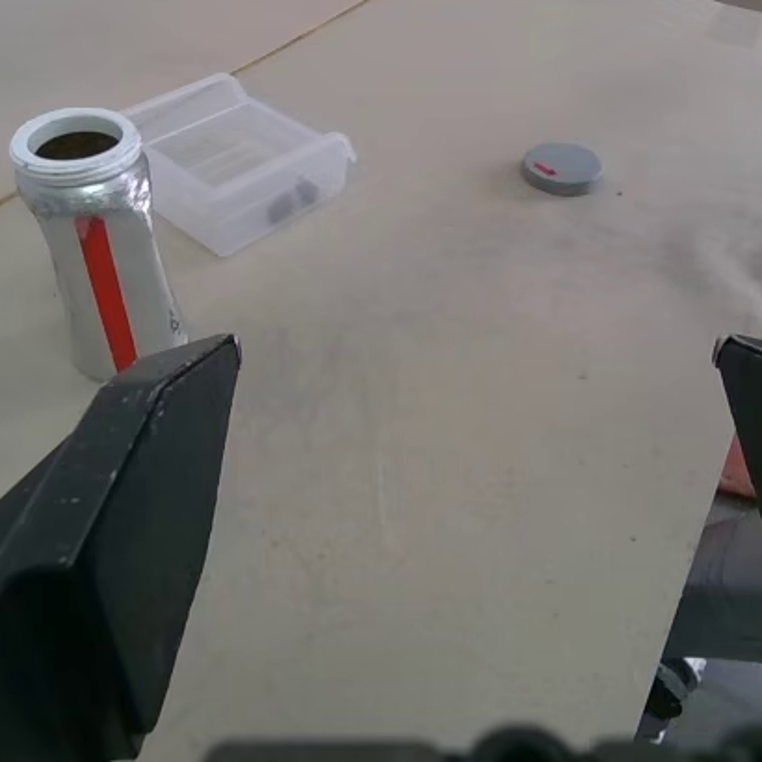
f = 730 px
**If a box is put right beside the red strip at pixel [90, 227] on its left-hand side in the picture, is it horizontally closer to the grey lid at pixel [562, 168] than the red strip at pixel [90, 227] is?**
no

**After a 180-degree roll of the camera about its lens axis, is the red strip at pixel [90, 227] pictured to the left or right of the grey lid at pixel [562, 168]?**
right

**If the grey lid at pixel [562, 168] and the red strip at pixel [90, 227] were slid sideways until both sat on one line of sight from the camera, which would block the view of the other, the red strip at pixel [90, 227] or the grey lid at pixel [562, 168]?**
the red strip

